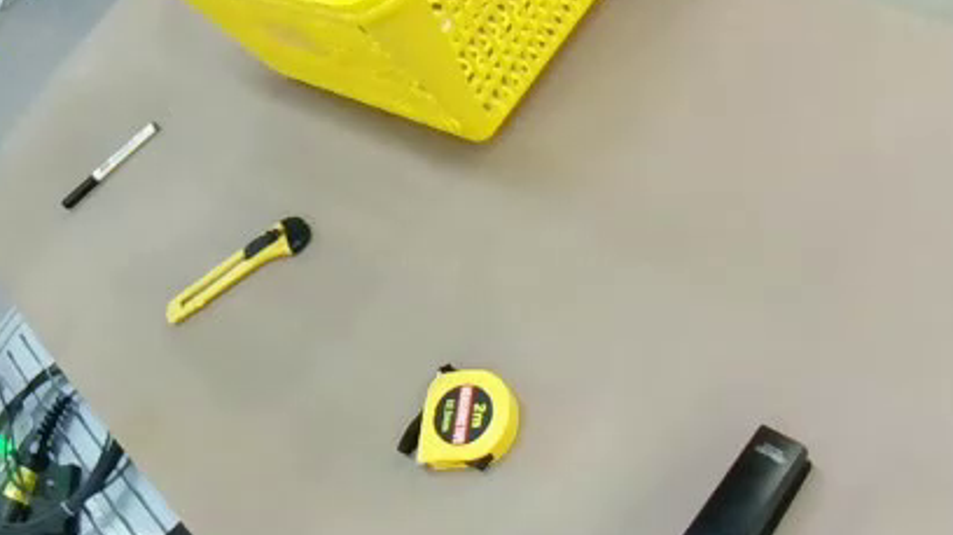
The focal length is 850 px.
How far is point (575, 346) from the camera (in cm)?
50.9
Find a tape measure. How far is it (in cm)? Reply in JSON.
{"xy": [463, 426], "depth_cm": 49.7}
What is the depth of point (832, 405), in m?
0.409
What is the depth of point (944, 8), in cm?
139.6
